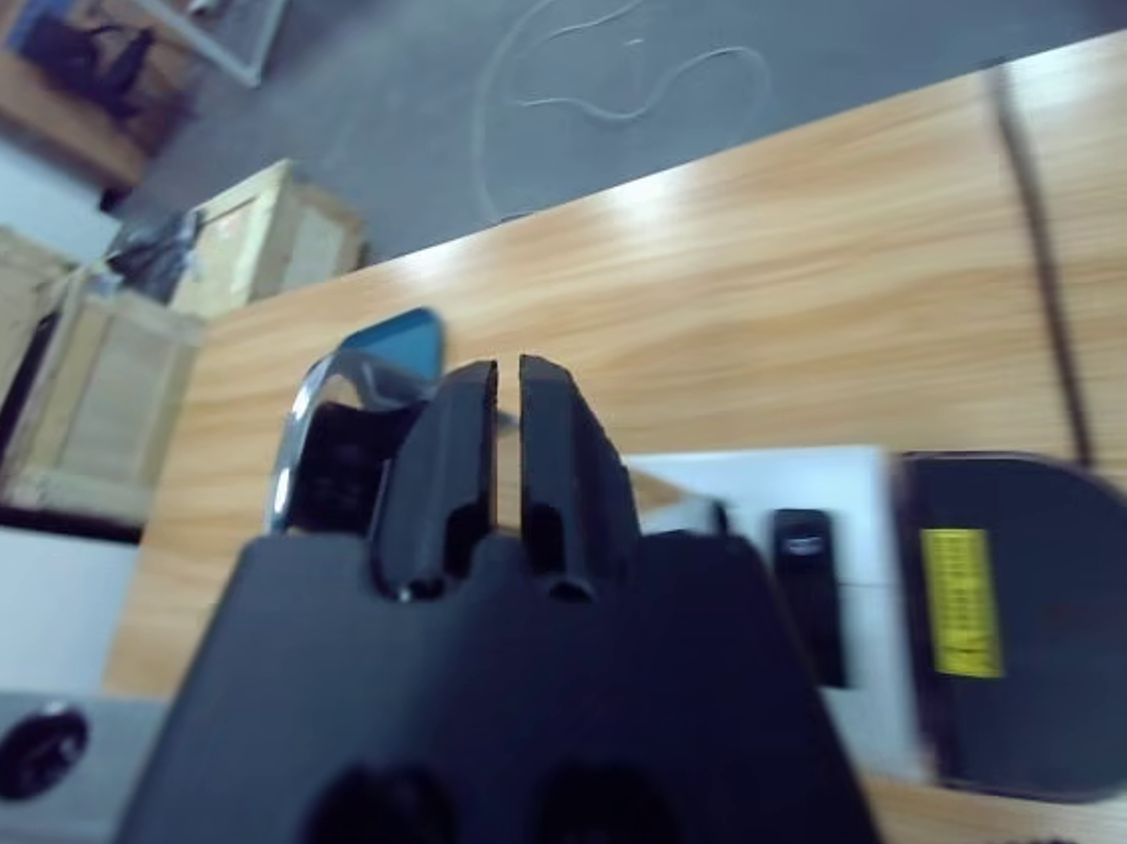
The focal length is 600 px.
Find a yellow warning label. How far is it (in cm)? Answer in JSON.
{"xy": [955, 554], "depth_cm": 19.2}
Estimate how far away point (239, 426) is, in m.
0.802
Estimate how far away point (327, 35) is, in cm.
291.7
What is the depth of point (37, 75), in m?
3.164
